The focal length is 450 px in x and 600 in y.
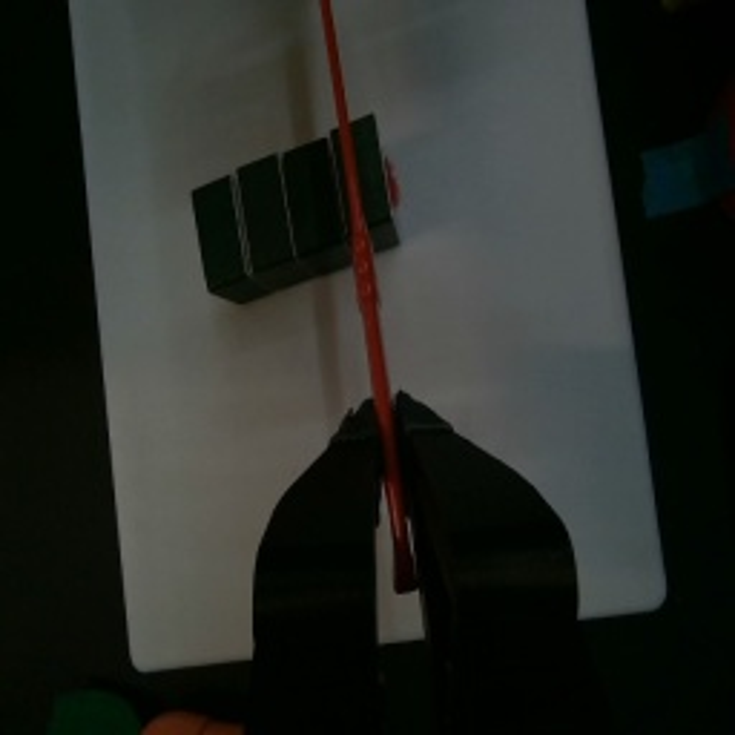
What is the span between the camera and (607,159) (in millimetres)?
210

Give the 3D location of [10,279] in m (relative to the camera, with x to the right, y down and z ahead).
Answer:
(-0.209, -0.038, 0.258)

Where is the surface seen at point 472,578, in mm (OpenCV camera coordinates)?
(16, 25, 71)

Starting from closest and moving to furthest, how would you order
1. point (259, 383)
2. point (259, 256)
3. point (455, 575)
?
1. point (455, 575)
2. point (259, 256)
3. point (259, 383)

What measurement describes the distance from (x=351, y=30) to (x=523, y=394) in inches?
6.43

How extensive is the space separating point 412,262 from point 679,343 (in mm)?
125

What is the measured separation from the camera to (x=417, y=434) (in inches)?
4.23

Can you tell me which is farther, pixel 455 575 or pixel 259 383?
pixel 259 383

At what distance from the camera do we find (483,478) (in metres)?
0.09

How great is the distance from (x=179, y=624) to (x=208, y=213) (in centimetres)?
15.9

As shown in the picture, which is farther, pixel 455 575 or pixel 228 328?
pixel 228 328

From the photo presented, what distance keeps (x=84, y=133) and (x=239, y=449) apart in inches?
6.39

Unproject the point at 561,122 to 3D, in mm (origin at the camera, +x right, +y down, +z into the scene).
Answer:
(91, -88, 213)

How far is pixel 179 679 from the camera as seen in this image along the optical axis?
234 millimetres

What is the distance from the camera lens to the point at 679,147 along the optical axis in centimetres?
20.4

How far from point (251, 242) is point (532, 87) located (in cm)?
14.5

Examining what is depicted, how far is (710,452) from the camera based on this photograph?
199 mm

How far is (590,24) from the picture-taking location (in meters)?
0.21

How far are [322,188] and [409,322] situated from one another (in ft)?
0.22

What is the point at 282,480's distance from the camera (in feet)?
0.75

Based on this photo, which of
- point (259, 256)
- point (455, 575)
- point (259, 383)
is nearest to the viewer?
point (455, 575)

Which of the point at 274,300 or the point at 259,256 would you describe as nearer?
the point at 259,256

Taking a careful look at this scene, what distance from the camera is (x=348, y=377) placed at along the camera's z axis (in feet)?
0.74
